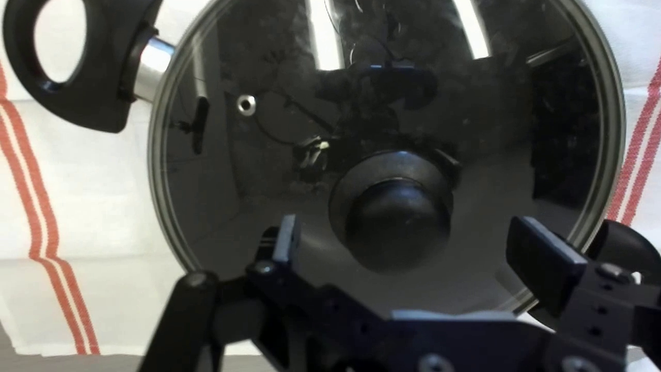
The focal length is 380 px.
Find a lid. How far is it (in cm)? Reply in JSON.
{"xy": [409, 120], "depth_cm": 17.8}
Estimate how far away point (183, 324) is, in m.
0.09
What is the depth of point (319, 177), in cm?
18.7
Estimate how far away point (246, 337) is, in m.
0.12
